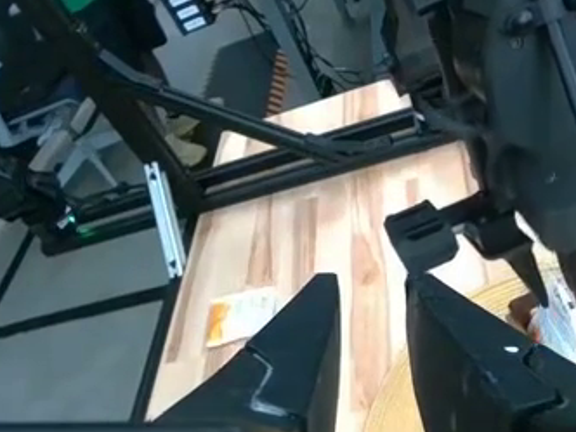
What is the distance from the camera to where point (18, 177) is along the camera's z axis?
2.714 feet

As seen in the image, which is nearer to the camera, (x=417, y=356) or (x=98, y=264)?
(x=417, y=356)

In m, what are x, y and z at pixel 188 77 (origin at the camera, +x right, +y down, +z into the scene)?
(-0.529, -0.747, 3.063)

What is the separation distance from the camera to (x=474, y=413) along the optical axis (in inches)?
2.74

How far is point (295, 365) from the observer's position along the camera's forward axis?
0.229 feet

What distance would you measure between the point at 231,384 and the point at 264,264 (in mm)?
631

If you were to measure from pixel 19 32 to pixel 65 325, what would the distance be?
54.92 inches

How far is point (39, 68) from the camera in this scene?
2.539 m

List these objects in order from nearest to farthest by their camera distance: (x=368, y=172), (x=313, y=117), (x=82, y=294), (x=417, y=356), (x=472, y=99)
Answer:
1. (x=417, y=356)
2. (x=472, y=99)
3. (x=368, y=172)
4. (x=313, y=117)
5. (x=82, y=294)

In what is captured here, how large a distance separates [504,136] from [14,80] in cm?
249.7

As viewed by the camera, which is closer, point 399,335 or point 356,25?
point 399,335

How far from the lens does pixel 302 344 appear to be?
0.076m

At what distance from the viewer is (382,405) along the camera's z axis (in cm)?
50.1

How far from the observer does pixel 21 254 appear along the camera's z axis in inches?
108.52

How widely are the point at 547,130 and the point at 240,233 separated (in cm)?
55.0

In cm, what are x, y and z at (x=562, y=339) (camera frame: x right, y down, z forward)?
(19.9, 8.9, 39.5)

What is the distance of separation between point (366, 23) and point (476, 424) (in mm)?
2687

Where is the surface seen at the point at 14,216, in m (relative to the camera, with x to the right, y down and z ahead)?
(-0.399, 0.000, 0.855)

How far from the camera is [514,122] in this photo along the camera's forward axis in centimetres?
23.6

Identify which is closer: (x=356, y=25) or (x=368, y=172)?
(x=368, y=172)

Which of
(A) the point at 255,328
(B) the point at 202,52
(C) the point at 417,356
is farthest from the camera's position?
(B) the point at 202,52

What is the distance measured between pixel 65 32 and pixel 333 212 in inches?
14.44

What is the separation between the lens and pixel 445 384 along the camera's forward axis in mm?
80
